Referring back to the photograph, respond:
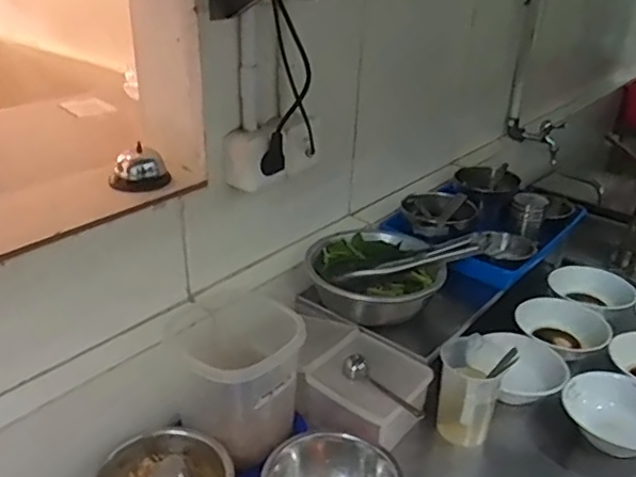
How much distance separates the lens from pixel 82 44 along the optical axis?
2167 millimetres

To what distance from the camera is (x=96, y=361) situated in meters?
0.762

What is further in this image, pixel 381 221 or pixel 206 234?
pixel 381 221

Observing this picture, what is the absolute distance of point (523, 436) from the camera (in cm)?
86.0

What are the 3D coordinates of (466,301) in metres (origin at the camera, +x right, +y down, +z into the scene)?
(0.262, 0.112, 1.075)

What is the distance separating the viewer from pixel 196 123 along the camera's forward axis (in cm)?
80.9

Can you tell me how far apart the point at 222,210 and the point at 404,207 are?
1.285 ft

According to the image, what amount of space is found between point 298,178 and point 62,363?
0.414 metres

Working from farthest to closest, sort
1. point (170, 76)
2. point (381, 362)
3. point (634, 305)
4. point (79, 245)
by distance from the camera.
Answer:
point (634, 305) → point (381, 362) → point (170, 76) → point (79, 245)

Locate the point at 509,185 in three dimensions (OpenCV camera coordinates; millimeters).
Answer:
(379, -105, 1217)

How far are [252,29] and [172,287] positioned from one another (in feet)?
1.191

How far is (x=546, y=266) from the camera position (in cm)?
129.2

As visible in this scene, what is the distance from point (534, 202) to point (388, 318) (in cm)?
35.4

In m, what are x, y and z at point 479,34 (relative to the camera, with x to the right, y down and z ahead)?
(0.340, -0.430, 1.302)

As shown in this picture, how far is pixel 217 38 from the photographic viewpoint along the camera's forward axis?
2.541 ft

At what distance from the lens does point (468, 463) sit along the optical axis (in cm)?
81.8

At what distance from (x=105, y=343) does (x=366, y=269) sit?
400mm

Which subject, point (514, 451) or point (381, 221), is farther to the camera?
point (381, 221)

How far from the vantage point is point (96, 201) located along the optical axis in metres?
0.763

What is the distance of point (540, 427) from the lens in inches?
33.94

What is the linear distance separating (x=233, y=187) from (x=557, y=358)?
56.0cm

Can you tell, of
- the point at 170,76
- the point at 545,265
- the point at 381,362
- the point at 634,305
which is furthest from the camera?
the point at 545,265

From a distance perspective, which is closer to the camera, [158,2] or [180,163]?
[158,2]
